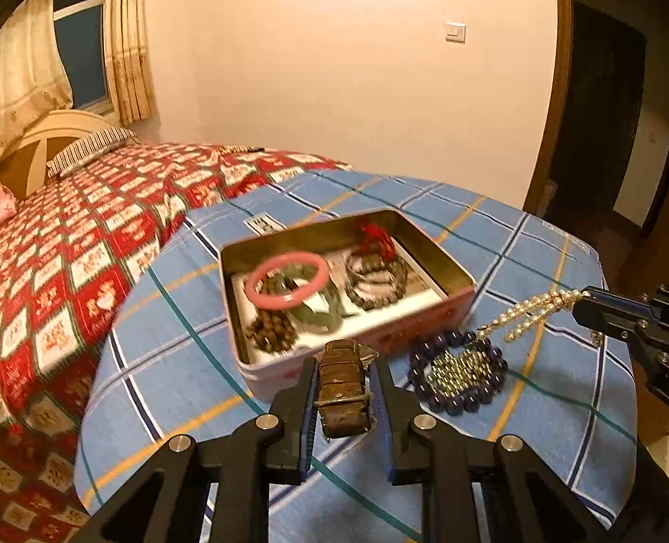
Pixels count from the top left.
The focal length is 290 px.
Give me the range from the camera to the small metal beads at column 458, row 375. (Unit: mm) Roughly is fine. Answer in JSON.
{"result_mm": 200}
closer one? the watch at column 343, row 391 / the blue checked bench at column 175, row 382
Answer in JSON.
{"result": "watch"}
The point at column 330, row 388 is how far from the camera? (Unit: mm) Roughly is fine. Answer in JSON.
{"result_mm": 99}
